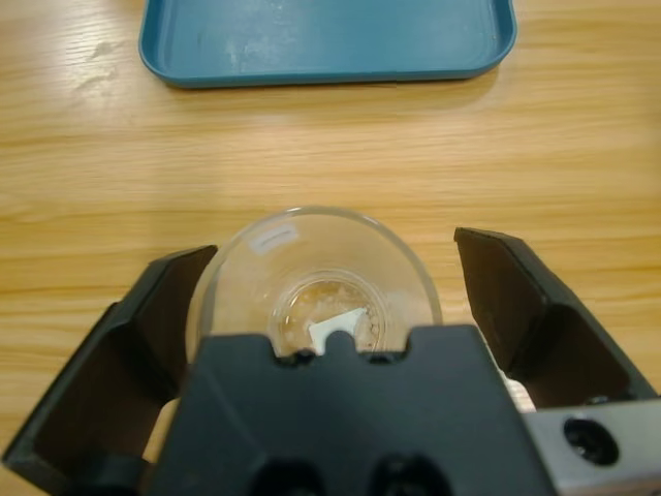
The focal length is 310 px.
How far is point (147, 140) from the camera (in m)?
0.192
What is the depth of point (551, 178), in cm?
17.7
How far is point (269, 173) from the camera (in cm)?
18.5
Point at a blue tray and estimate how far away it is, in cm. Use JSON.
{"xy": [198, 43], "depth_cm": 20.2}
